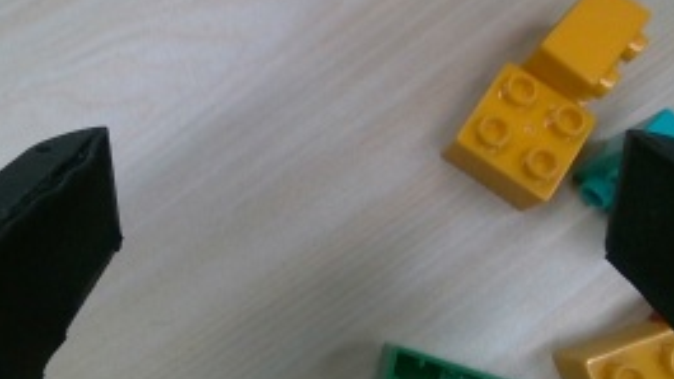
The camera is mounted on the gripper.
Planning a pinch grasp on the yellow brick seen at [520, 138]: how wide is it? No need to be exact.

about 3 centimetres

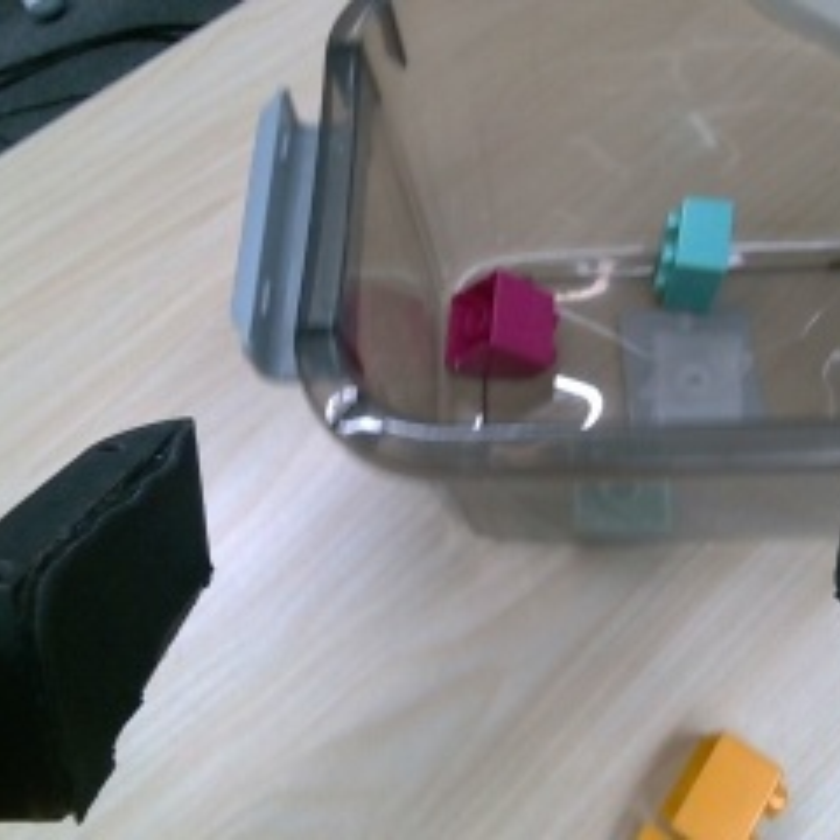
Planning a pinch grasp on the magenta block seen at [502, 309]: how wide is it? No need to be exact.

about 4 centimetres

